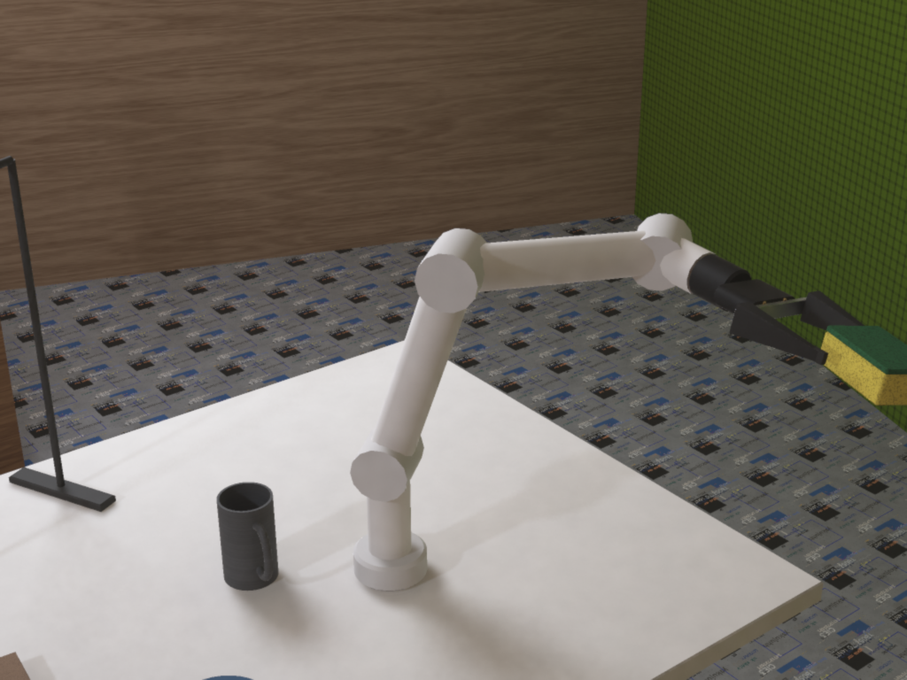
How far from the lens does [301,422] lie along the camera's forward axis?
1970 mm

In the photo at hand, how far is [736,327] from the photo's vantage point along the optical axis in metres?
1.40

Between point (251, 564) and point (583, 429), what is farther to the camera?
point (583, 429)

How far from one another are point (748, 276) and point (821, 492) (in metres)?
2.19

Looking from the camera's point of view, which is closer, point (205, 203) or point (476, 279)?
point (476, 279)

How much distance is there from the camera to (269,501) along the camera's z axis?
1577 millimetres

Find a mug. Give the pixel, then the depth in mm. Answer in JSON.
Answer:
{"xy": [247, 536], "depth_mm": 1571}

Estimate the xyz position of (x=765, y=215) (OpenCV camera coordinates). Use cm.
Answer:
(102.7, -40.9, 439.0)

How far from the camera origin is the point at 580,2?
4.92 metres

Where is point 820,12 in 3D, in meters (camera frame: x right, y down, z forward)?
(1.081, -0.963, 3.928)

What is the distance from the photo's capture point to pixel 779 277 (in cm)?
435.8

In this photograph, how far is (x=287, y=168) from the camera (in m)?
4.84

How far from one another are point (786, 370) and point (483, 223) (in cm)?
148.8

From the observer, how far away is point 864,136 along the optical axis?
380.2 centimetres

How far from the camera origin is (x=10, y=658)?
146.2 centimetres

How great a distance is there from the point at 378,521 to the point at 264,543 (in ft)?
0.45

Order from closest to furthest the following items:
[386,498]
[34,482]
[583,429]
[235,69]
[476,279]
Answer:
[476,279], [386,498], [34,482], [583,429], [235,69]

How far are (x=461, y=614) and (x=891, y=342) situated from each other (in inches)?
22.77
